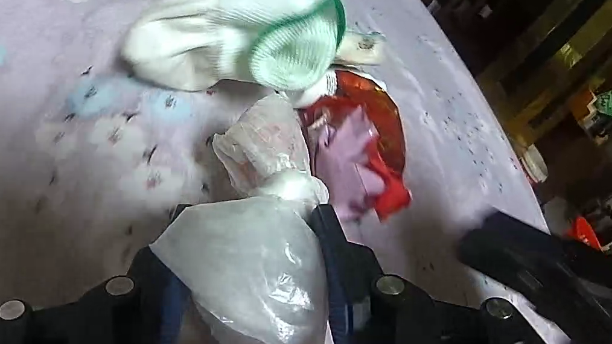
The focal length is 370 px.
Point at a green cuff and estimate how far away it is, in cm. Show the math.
Position in the image: (296, 51)
Edge pixels: (285, 17), (316, 81)
Apparent span = √((316 - 285)² + (81 - 17)²) = 71 px
True span ≈ 3.5 cm
Distance = focal length × true span / apparent span = 370 × 3.5 / 71 = 18.2 cm
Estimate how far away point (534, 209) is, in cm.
34.0
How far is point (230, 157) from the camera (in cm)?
13.9
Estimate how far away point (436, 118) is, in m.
0.34
